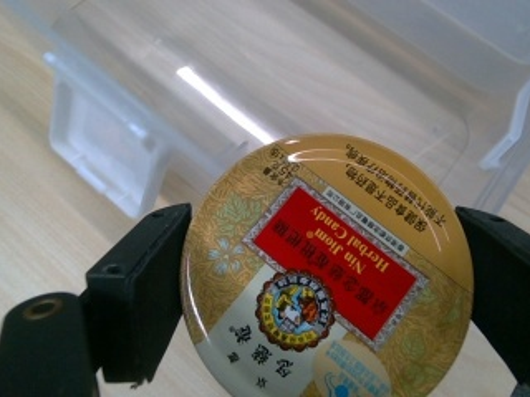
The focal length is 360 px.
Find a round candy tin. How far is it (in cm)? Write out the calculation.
Pixel: (327, 285)
Edges: (183, 264), (471, 264)
Size in the image = 471 - 183 = 288 px
Real size: about 6.5 cm
Depth = focal length * real size / size in the image = 360 * 6.5 / 288 = 8.1 cm
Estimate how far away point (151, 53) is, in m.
0.28
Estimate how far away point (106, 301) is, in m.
0.06
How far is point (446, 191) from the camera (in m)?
0.26
